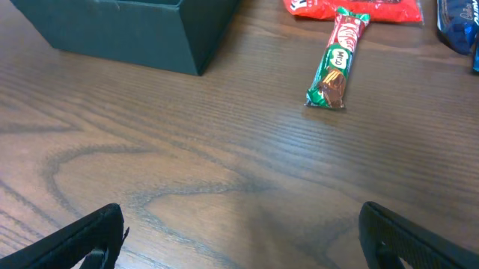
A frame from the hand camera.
**Question:** Checking alignment with the box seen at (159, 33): does the arm go left or right?
**Answer:** Left

**Question:** What lateral correction lines the TCP up with the Oreo packet seen at (466, 22)?
**Answer:** Right 22.4 centimeters

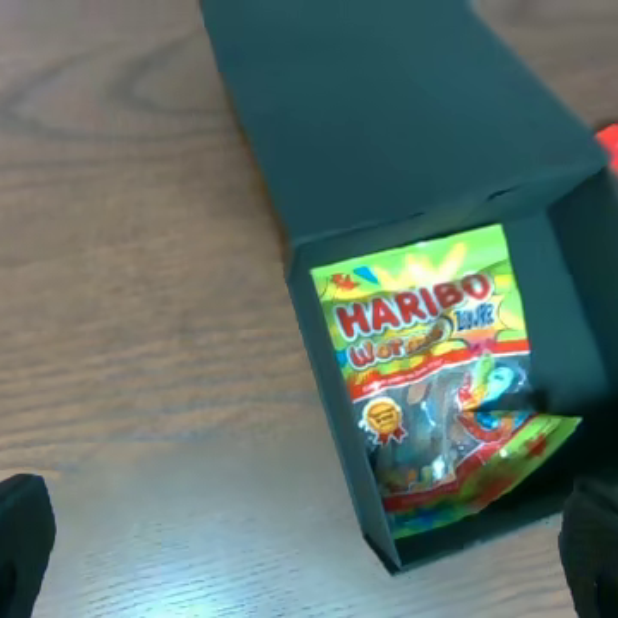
**Question:** Checking alignment with the box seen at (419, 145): does the arm go left or right?
**Answer:** Right

